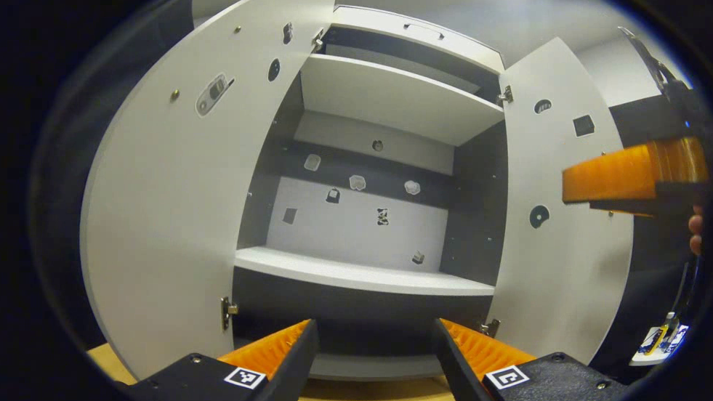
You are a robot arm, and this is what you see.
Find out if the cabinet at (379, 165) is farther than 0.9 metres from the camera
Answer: no
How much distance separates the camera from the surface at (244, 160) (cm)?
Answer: I'd estimate 28.6 centimetres.
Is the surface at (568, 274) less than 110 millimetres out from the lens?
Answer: no
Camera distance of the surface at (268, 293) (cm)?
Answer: Around 54.3 centimetres.
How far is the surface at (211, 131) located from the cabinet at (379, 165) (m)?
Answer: The distance is about 0.515 metres.
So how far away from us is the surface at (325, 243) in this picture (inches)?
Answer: About 24.3 inches from the camera.
